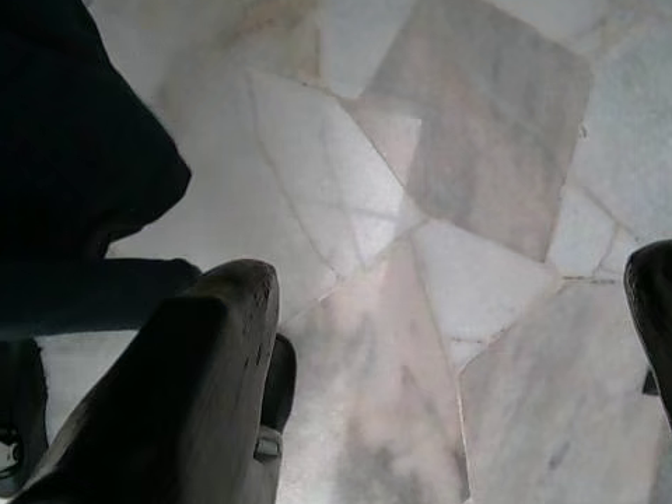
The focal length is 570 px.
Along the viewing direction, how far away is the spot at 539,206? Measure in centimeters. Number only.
66.4
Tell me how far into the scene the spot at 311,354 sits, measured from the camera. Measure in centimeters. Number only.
64.6
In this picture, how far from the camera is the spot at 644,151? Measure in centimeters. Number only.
67.4
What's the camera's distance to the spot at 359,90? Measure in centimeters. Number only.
65.2
